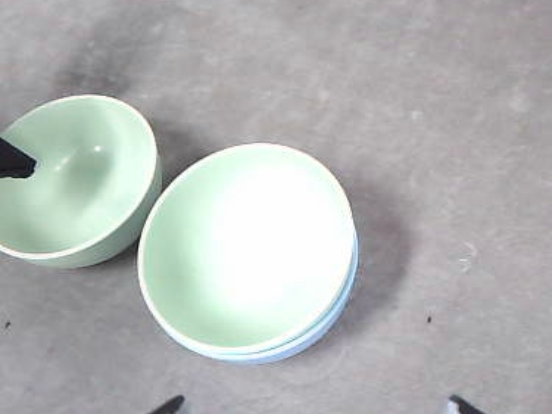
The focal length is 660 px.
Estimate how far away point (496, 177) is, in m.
0.463
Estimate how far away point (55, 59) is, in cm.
59.5
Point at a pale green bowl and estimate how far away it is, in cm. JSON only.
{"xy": [249, 239], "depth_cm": 46.1}
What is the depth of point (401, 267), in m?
0.449
